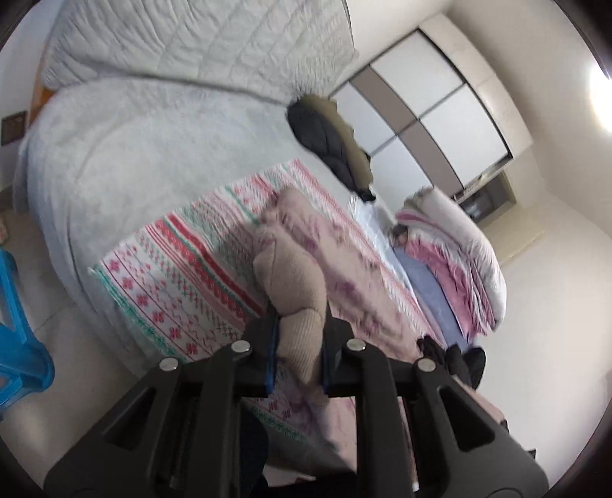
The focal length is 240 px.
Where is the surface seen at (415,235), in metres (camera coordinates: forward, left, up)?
(0.929, -0.517, 0.030)

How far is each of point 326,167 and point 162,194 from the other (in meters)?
0.813

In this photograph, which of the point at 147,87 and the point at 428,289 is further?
the point at 428,289

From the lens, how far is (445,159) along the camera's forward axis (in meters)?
1.875

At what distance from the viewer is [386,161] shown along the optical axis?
2.091m

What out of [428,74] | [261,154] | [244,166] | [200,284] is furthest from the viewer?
[428,74]

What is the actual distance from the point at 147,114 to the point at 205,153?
0.157m

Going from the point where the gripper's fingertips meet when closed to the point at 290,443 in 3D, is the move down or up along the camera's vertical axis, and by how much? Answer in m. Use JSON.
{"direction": "down", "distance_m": 0.245}

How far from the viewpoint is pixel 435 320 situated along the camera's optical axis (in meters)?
0.966

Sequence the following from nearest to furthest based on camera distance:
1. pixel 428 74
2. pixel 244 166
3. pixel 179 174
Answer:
pixel 179 174, pixel 244 166, pixel 428 74

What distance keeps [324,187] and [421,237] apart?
0.483 m

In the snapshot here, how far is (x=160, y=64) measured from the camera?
0.334 metres

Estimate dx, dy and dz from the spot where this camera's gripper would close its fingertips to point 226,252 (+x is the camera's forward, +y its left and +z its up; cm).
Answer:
(22.9, 11.1, 1.8)

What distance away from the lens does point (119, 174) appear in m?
0.264

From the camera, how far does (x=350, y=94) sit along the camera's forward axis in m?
1.903

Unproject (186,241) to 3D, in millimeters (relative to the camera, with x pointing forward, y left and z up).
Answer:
(312, 159, 1)

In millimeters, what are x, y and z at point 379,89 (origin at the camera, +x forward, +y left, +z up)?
(1793, -780, 1442)

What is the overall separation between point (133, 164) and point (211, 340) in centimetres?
28.8

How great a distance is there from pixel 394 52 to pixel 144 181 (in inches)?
95.18

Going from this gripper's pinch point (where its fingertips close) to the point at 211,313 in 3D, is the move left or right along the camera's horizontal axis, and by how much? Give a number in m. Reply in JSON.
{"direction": "left", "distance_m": 0.112}

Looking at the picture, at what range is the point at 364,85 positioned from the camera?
1.817 m

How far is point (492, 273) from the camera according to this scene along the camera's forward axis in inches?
32.34

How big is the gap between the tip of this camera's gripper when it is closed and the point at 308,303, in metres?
0.038

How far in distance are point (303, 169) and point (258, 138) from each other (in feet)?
0.677

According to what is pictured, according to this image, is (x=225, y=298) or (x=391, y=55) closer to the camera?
(x=225, y=298)

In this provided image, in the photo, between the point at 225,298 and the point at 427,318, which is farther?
the point at 427,318

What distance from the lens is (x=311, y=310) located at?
0.299 feet
